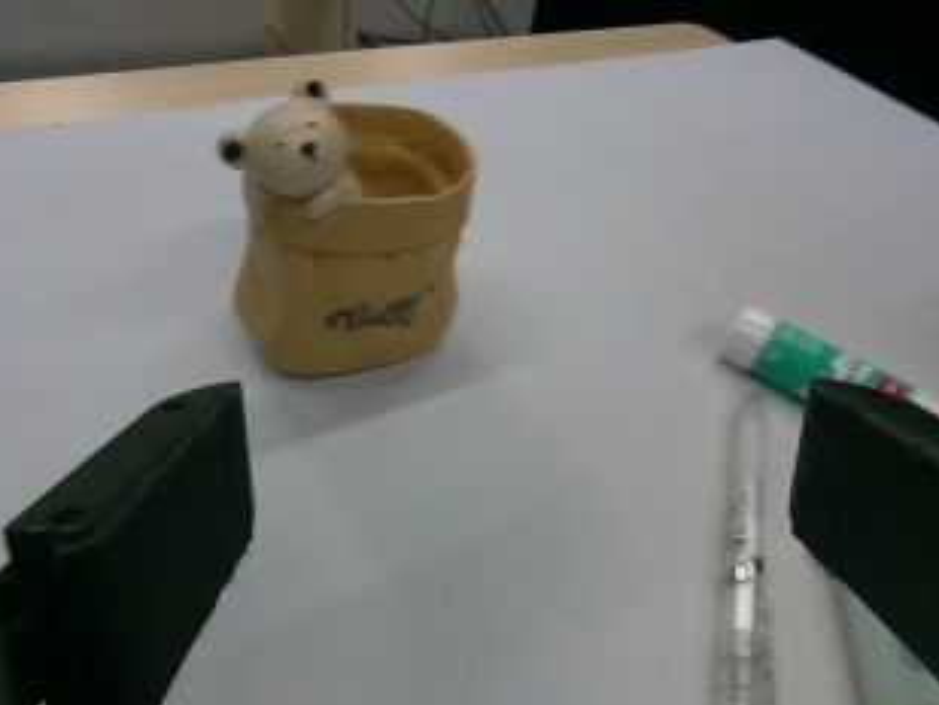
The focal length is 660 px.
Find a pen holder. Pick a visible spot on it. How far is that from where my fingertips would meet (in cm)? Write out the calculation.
Where the fingertips would meet: at (526, 408), depth: about 11.4 cm
Pen holder: at (347, 284), depth: about 21.7 cm
Forward = object depth - fingertip depth = 21.7 - 11.4 = 10.3 cm
Right of the fingertips: about -5.0 cm
Down from the fingertips: about -3.4 cm
Total distance = sqrt(forward^2 + right^2 + down^2) = sqrt(10.3^2 + (-5.0)^2 + (-3.4)^2) = 11.9 cm
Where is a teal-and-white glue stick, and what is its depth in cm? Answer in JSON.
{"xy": [773, 350], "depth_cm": 27.1}
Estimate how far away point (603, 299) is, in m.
0.307
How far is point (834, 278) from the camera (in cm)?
35.2
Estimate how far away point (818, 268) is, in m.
0.354
